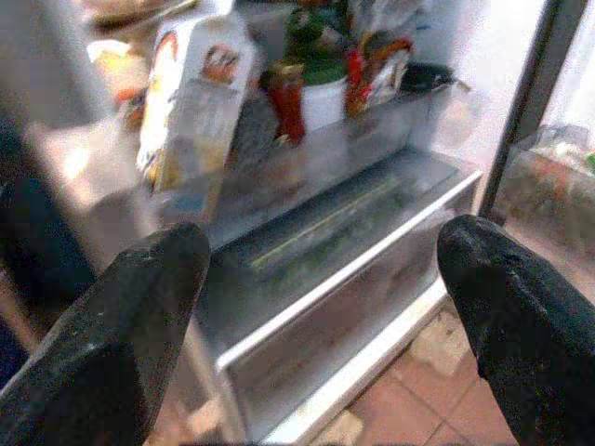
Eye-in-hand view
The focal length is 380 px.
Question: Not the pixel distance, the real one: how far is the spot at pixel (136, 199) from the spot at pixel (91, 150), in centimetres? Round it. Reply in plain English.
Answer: The straight-line distance between the spot at pixel (136, 199) and the spot at pixel (91, 150) is 4 cm.

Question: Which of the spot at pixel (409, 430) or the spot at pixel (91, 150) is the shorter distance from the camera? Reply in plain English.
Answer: Between the spot at pixel (409, 430) and the spot at pixel (91, 150), the one closer to the camera is the spot at pixel (91, 150).

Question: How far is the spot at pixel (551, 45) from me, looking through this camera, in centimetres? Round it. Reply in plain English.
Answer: In this image, the depth of the spot at pixel (551, 45) is roughly 47 cm.

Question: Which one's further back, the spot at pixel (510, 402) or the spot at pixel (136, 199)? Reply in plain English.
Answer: Ranking the spot at pixel (510, 402) and the spot at pixel (136, 199) by depth, the farther comes out as the spot at pixel (136, 199).

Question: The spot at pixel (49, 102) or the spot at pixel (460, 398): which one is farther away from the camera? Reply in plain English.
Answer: Comparing the spot at pixel (49, 102) with the spot at pixel (460, 398), the object at greater depth is the spot at pixel (460, 398).

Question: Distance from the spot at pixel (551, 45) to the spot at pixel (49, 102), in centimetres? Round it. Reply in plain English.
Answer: Between the spot at pixel (49, 102) and the spot at pixel (551, 45), the distance is 55 cm.

